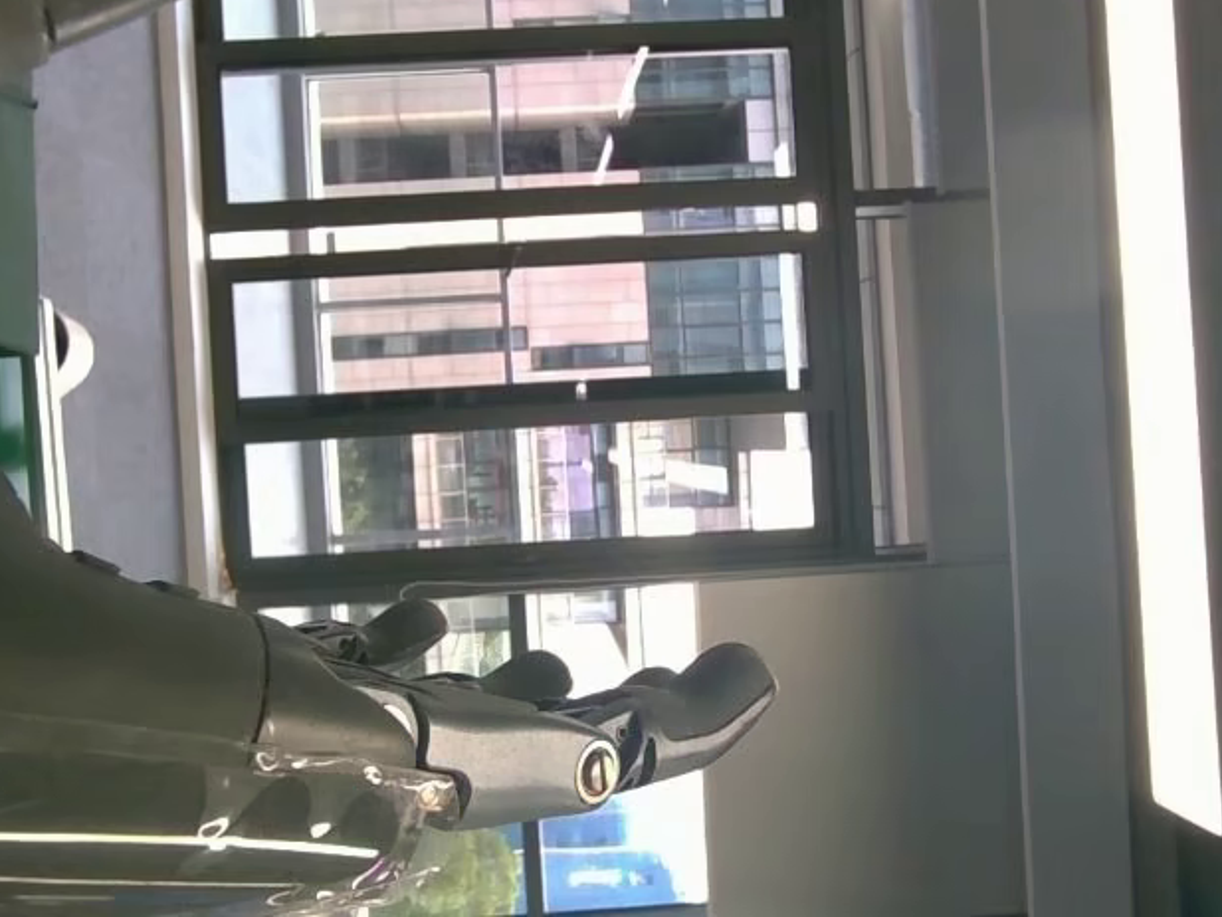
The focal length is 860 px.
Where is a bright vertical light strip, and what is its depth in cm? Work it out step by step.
Pixel: (1165, 403)
Edges: (1127, 402), (1196, 397)
Size in the image = √((1196 − 1127)² + (402 − 397)²) = 69 px
Physical size ≈ 9.8 cm
Depth = focal length × physical size ÷ size in the image = 860 × 9.8 ÷ 69 = 122.1 cm
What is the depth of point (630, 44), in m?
2.128
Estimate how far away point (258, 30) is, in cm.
214.6
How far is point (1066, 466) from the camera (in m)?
1.886
